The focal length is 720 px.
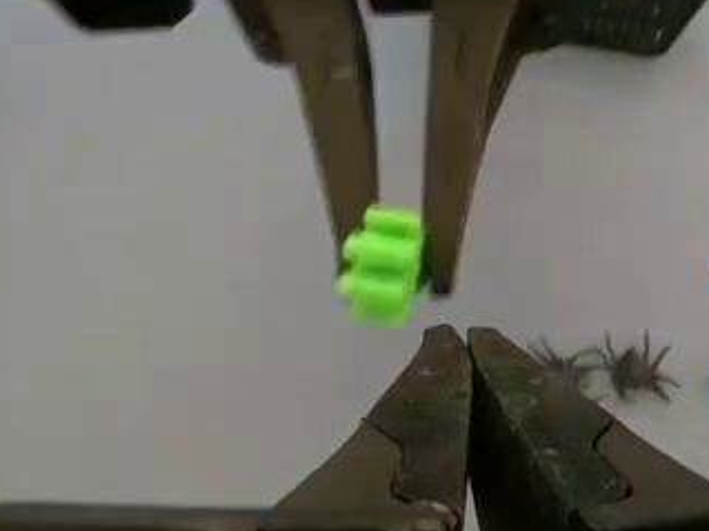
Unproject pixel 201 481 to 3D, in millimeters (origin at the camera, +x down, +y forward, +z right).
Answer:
(74, 251, -53)

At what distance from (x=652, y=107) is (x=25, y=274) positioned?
1.066 ft

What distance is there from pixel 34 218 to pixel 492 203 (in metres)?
0.209

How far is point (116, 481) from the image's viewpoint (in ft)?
0.823

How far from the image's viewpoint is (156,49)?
0.404 meters

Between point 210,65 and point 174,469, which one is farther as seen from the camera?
point 210,65

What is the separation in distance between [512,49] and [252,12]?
0.194ft

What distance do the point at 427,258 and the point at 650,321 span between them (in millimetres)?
198

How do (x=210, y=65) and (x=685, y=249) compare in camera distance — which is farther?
(x=210, y=65)

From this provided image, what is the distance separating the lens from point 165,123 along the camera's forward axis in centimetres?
36.6

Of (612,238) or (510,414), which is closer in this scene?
(510,414)

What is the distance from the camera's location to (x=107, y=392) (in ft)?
0.892

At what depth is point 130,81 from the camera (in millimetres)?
387

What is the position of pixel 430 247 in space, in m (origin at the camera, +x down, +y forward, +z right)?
(-0.003, 0.134, 0.014)

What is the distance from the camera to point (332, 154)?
0.136 m

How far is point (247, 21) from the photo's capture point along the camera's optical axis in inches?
6.43

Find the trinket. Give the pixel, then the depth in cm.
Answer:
(383,265), 13.2 cm

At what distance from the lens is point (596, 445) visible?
67 millimetres
